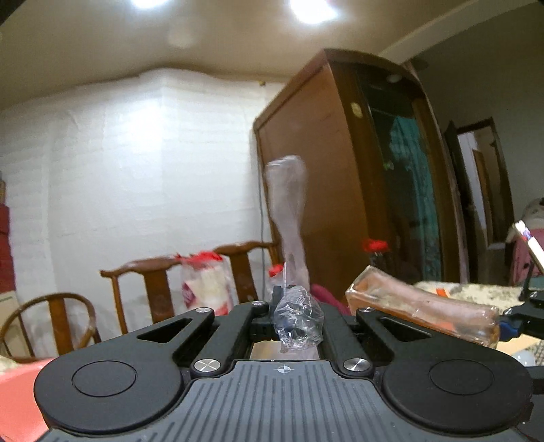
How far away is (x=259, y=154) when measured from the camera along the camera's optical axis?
165.7cm

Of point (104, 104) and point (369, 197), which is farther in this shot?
point (104, 104)

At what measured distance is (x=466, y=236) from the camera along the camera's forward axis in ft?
7.738

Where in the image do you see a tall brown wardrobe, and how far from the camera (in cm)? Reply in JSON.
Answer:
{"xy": [357, 170], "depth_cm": 92.7}

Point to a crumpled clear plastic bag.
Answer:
(289, 218)

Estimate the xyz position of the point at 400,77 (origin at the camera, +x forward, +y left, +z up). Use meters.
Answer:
(1.066, -0.622, 0.811)

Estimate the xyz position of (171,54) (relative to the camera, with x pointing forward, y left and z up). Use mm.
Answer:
(1183, 684, 1092)

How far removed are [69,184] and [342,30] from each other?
193.6cm

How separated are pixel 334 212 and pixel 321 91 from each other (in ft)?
1.817

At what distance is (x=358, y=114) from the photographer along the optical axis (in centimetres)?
96.5

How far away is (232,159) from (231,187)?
0.614ft

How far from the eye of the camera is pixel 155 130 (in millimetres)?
1276

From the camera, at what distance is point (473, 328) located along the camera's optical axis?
11.8 centimetres

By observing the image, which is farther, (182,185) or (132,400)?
(182,185)

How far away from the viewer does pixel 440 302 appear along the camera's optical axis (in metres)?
0.138

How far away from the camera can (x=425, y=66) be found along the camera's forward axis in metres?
2.044

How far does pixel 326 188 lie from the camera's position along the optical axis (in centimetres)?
111.9

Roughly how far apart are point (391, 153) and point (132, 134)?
4.594 ft

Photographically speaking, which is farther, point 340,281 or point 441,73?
point 441,73

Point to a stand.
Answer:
(529, 241)
